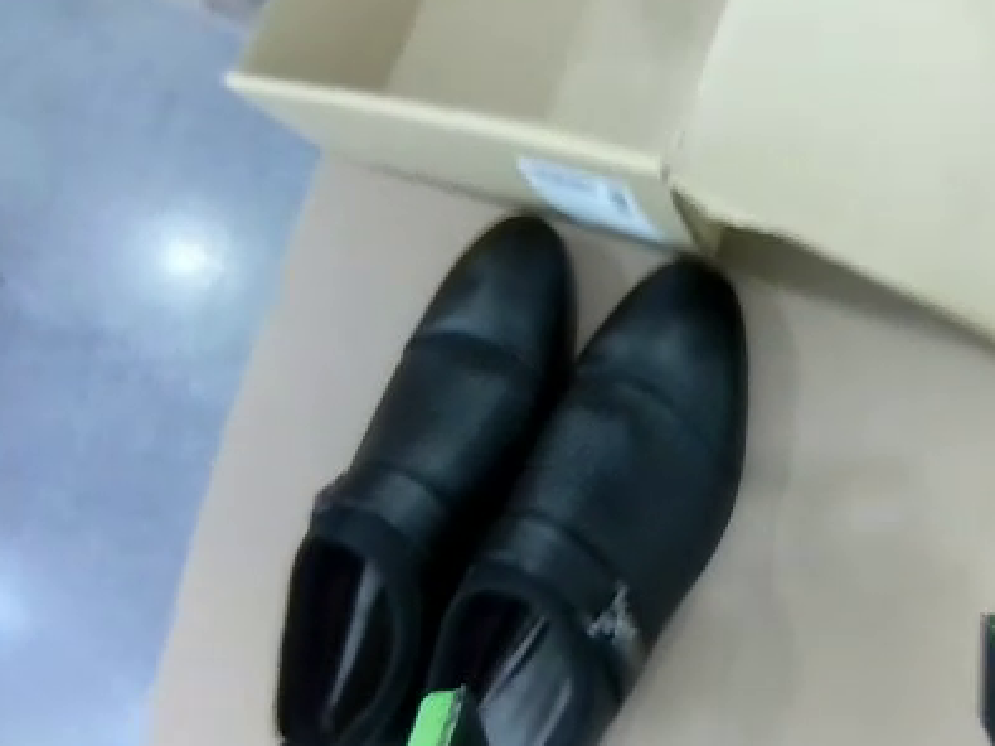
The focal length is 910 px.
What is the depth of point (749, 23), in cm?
30.6
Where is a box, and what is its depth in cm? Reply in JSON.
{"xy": [910, 49], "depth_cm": 31.8}
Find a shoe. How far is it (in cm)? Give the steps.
Position in the image: (608, 533)
Edge pixels: (510, 501), (686, 593)
Span in the image = √((686 - 510)² + (593 - 501)²) = 199 px
Actual span ≈ 8.6 cm
Distance = focal length × actual span / span in the image = 910 × 8.6 / 199 = 39.3 cm
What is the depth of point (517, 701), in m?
0.36
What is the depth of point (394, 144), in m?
0.40
